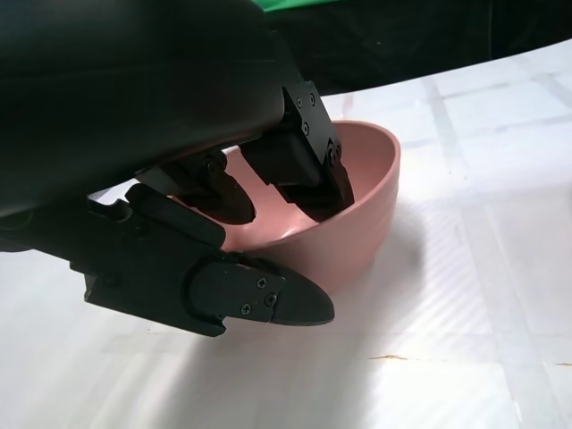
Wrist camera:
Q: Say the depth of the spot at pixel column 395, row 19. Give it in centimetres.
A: Around 60.4 cm
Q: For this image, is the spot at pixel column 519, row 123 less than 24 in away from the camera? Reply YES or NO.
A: YES
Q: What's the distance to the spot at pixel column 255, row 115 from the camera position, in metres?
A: Around 0.085 m
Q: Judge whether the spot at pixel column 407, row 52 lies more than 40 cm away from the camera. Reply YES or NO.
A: YES
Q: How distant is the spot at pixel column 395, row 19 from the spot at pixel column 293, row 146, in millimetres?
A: Around 613 mm
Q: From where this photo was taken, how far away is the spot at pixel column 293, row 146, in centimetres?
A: Around 10.9 cm
